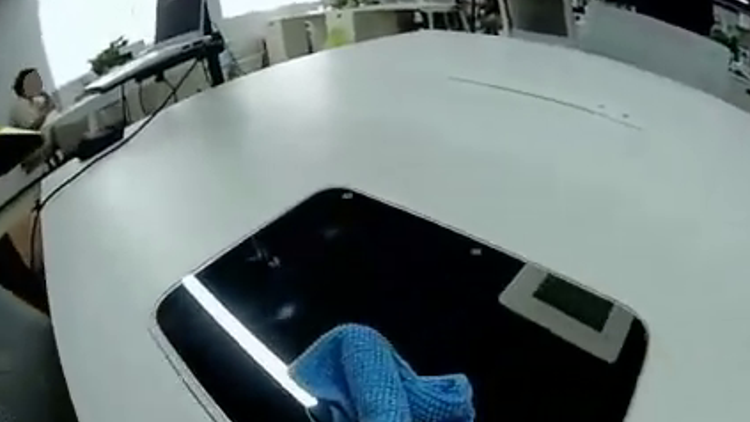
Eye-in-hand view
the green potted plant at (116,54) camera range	1913 mm.
